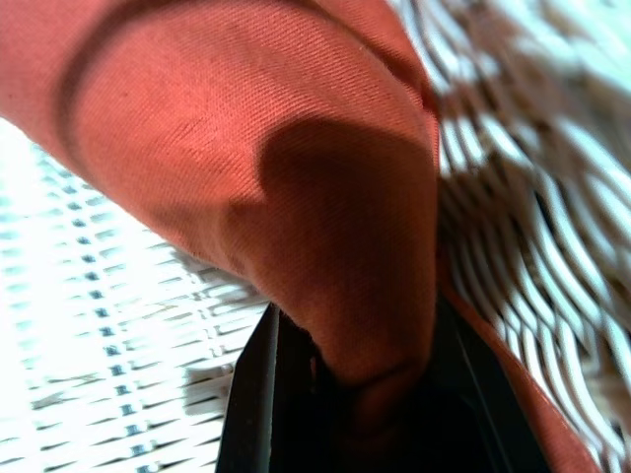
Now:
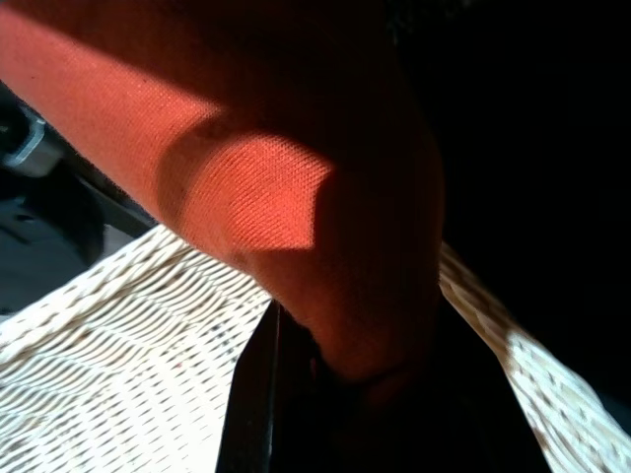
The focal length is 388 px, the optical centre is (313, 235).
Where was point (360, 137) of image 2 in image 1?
moved
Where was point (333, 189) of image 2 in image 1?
moved
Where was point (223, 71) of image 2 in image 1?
moved
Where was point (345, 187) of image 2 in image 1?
moved
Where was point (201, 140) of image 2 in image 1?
moved
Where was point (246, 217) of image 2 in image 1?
moved
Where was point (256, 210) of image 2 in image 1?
moved
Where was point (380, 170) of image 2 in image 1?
moved
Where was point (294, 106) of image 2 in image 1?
moved
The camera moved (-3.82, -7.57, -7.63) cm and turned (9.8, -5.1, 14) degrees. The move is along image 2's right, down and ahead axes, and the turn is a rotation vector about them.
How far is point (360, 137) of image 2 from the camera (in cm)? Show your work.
Match in image 1: it moved, so can't triangulate
Depth by eye ≈ 6.9 cm
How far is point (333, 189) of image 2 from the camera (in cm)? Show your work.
Match in image 1: it moved, so can't triangulate
Depth by eye ≈ 6.7 cm
